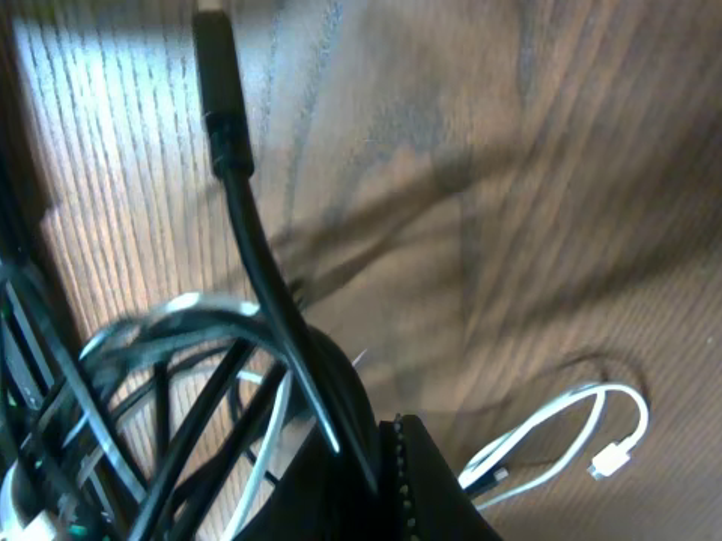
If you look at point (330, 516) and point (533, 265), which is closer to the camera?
point (330, 516)

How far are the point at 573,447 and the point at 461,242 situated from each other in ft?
0.448

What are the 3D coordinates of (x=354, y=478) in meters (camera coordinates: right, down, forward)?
(-0.001, 0.032, 0.075)

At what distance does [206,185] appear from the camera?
0.651 ft

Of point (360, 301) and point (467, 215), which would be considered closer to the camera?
point (467, 215)

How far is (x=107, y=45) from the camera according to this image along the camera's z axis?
0.173 m

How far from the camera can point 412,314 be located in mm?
217

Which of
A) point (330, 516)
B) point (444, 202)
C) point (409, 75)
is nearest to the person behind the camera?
point (330, 516)

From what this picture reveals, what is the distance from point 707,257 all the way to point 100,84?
234 mm

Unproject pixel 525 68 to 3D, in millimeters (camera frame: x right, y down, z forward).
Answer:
(52, -63, 152)

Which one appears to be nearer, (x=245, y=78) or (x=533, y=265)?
(x=245, y=78)

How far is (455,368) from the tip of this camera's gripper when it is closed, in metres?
0.145

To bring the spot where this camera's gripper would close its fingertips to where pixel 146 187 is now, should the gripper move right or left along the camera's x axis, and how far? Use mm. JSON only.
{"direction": "left", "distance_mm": 90}

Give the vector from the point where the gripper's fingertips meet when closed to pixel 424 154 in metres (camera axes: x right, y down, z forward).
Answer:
(0.022, -0.075, 0.079)

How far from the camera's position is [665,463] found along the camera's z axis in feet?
0.799

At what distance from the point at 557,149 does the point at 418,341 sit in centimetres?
10.5

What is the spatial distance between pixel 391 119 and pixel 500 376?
131mm

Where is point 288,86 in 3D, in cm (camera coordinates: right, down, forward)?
(-2.5, -6.4, 16.9)

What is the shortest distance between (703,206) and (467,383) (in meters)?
0.124

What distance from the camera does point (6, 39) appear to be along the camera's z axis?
178 millimetres

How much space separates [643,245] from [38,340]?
0.280 metres

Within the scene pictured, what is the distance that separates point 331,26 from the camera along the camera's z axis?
0.510 ft

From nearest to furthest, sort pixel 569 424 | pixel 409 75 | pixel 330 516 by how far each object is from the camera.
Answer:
pixel 330 516, pixel 409 75, pixel 569 424

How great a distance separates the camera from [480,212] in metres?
0.183

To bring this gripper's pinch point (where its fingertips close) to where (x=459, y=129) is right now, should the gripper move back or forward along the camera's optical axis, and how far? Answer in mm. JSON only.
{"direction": "forward", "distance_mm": 71}

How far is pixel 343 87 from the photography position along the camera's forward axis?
0.544 feet

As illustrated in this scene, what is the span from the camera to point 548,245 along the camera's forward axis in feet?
0.609
